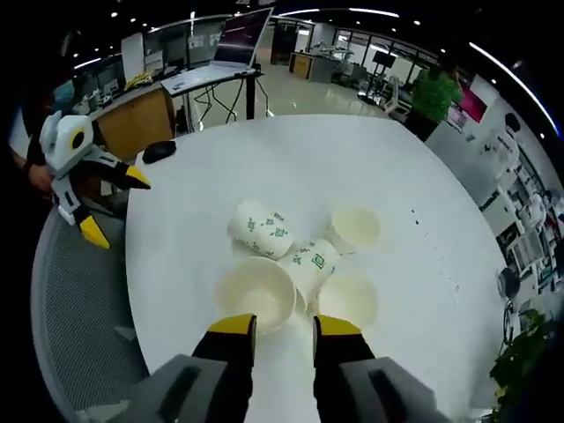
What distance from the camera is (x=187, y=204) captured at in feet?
1.013

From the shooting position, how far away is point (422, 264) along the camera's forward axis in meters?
0.298

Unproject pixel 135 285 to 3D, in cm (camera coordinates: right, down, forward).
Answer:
(-23.9, 9.8, 21.3)

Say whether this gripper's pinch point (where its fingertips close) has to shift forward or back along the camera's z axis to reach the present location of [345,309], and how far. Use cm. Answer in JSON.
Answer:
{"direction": "forward", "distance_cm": 3.9}

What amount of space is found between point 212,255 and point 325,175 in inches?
11.17

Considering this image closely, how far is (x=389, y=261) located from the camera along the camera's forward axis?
29.5 cm

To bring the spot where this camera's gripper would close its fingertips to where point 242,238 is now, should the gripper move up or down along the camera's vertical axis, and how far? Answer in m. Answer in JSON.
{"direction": "up", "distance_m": 0.037}

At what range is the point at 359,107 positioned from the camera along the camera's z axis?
105.84 inches

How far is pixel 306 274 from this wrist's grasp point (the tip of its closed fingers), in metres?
0.073

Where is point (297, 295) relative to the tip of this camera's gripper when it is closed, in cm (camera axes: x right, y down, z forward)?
(0.5, 2.7, 7.5)

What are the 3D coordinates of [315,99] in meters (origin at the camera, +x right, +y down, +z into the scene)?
(0.535, -2.092, 2.521)

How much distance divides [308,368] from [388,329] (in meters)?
0.141

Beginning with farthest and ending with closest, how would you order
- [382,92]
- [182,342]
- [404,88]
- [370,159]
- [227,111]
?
[382,92]
[404,88]
[227,111]
[370,159]
[182,342]

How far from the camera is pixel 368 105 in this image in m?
2.928

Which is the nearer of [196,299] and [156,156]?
[196,299]

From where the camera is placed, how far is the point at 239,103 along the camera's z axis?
6.918 ft

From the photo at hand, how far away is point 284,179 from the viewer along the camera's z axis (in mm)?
369

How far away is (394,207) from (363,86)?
15.306 ft

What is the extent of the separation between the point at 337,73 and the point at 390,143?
4.241m

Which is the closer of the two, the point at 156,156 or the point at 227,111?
the point at 156,156

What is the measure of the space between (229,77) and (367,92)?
4.249 meters

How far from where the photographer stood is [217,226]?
29.3 cm

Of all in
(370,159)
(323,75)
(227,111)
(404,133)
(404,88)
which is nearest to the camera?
(370,159)

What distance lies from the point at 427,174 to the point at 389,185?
10.39 inches

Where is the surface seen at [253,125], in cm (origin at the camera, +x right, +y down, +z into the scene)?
(-9.0, -29.3, 48.4)

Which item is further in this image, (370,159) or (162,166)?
(370,159)

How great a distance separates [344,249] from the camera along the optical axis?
0.228m
